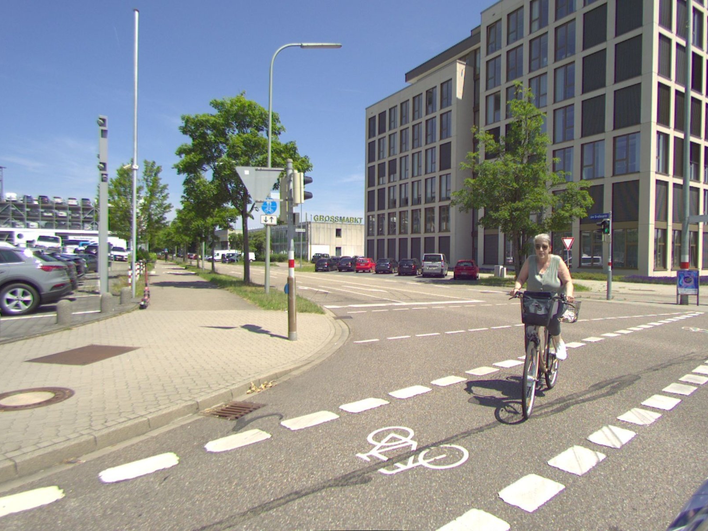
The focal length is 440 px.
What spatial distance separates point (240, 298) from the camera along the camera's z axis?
1444 centimetres

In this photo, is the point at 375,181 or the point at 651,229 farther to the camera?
the point at 375,181

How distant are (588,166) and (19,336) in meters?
40.1

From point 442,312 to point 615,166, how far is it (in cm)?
2931

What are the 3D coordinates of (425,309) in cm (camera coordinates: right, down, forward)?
(212, 125, 1298)

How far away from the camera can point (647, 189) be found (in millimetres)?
31567

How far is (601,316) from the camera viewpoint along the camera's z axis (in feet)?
37.7

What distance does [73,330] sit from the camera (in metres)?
8.17

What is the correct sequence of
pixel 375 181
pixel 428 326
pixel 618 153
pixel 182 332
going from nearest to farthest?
pixel 182 332 → pixel 428 326 → pixel 618 153 → pixel 375 181

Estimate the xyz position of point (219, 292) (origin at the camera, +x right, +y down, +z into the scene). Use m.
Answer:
(-4.91, 0.96, 16.26)

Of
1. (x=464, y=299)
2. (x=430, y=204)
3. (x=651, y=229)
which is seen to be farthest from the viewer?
(x=430, y=204)

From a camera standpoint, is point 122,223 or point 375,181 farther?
point 375,181

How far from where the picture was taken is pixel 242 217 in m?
19.2

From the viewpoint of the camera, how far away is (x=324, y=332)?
9.18 meters

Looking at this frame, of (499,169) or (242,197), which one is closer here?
(242,197)

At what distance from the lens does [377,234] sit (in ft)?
207

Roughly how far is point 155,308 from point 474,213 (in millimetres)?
44026

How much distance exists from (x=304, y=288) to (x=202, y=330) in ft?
37.1

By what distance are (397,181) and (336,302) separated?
1821 inches

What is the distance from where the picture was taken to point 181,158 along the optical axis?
17521mm

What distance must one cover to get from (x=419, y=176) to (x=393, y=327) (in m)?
47.1

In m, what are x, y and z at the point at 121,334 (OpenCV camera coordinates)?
(-4.16, 1.19, 8.05)

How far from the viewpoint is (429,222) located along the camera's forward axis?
54806mm
